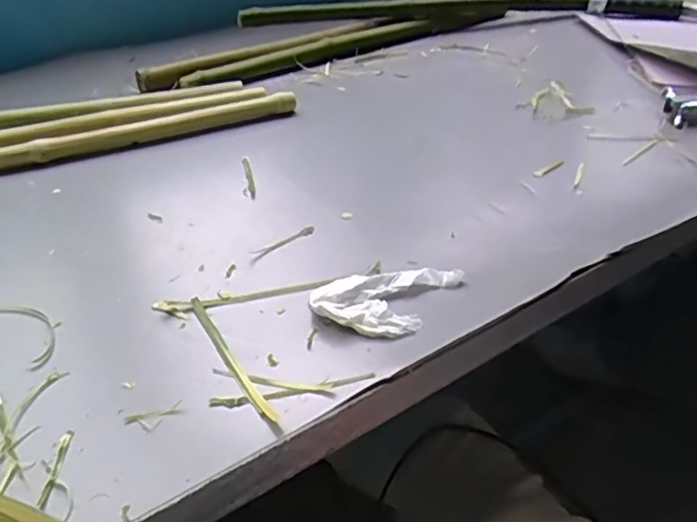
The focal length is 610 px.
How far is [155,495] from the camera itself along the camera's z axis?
26.5cm

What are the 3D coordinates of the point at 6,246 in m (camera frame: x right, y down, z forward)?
(-0.243, -0.011, 0.428)

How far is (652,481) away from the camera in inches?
44.31

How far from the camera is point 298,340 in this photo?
34.6cm

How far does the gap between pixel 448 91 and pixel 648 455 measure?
848 millimetres

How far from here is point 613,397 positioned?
1.185 meters

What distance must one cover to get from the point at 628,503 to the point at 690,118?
0.844m

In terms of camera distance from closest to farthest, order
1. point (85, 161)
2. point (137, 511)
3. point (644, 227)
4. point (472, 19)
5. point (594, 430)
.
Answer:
point (137, 511) → point (644, 227) → point (85, 161) → point (472, 19) → point (594, 430)

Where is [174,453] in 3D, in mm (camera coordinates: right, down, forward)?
(-81, 90, 284)

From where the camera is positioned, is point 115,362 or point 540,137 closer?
point 115,362

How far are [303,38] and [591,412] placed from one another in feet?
2.931

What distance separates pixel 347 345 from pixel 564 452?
0.990 metres

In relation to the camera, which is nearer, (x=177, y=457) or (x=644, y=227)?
(x=177, y=457)

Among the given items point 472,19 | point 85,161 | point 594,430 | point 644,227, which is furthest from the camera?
point 594,430

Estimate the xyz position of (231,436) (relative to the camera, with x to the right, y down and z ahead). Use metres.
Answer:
(-0.055, 0.083, 0.287)

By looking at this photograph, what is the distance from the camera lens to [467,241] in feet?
1.375

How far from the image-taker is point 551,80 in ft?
2.130

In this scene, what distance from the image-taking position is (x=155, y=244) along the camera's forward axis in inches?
16.76

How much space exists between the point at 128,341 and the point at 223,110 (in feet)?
0.992

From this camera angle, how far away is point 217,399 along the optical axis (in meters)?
0.308

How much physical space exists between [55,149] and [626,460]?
1.094m

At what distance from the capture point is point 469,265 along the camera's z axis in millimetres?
395

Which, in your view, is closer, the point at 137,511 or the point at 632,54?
the point at 137,511
